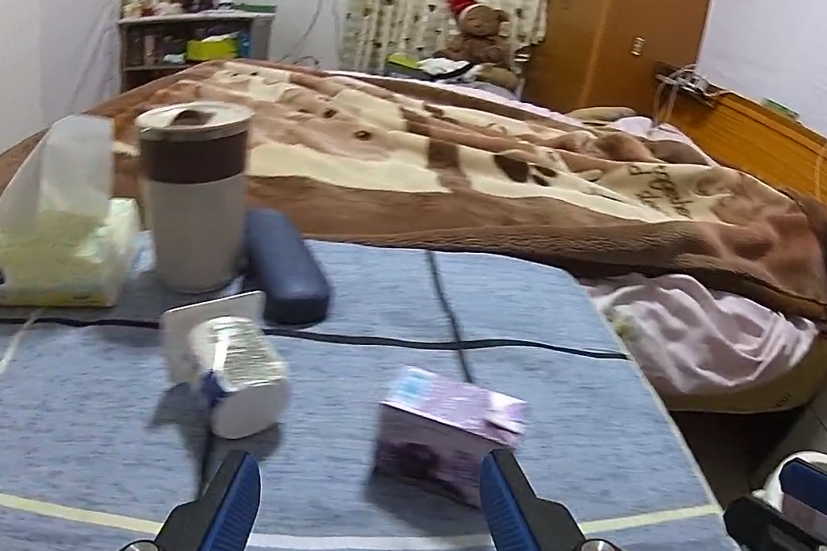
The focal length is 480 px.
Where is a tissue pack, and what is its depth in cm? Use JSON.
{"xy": [437, 426], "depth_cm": 22.2}
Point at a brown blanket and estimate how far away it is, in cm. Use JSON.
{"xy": [415, 165], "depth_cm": 82.7}
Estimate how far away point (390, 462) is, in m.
0.25
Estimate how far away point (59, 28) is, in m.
1.29
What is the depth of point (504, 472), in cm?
10.4
